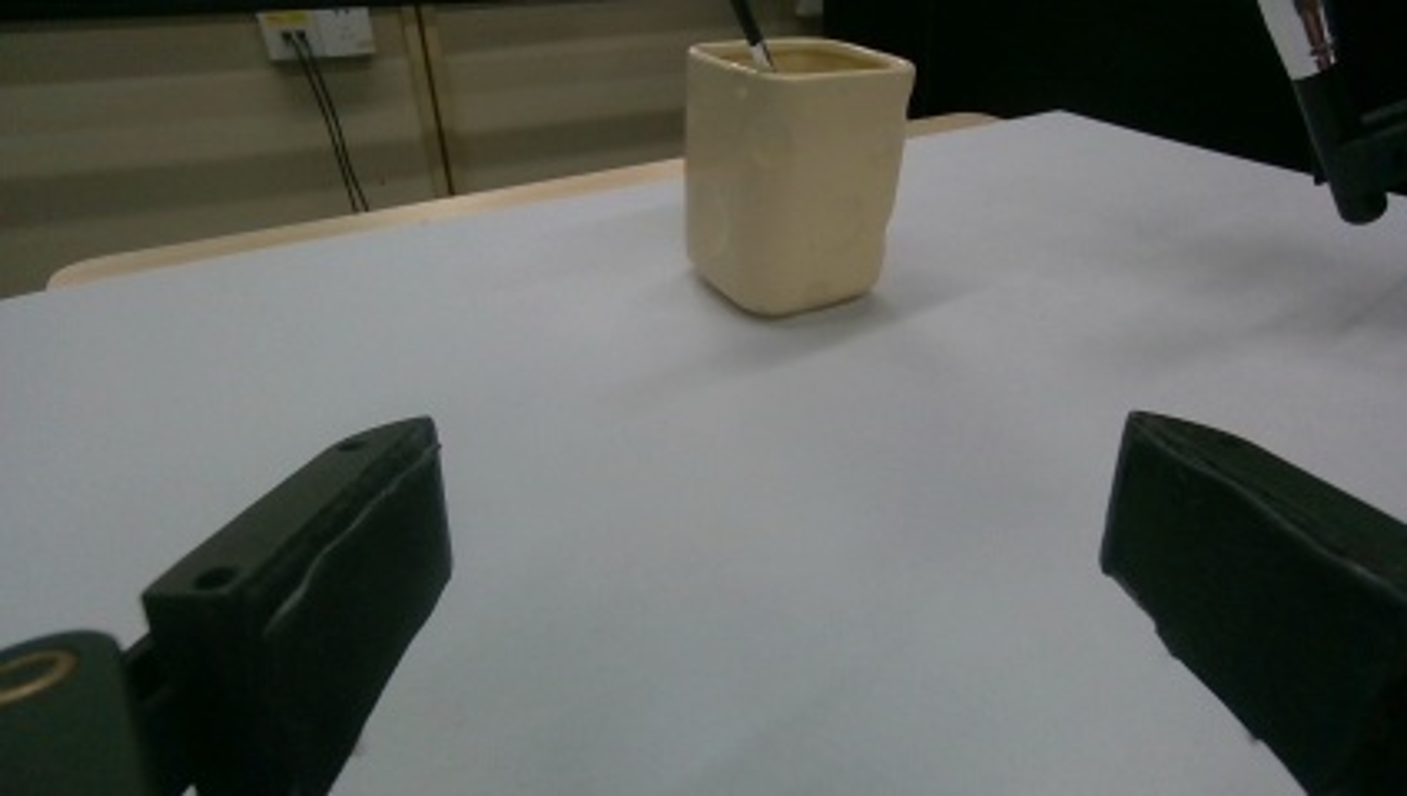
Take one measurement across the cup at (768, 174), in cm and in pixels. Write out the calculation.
True size: about 9.7 cm
Endpoints: (684, 172), (896, 179)
Size in the image = sqrt((896 - 684)^2 + (179 - 172)^2) = 212 px
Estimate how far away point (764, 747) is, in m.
0.171
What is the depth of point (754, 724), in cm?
17.6
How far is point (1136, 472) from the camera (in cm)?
8.6
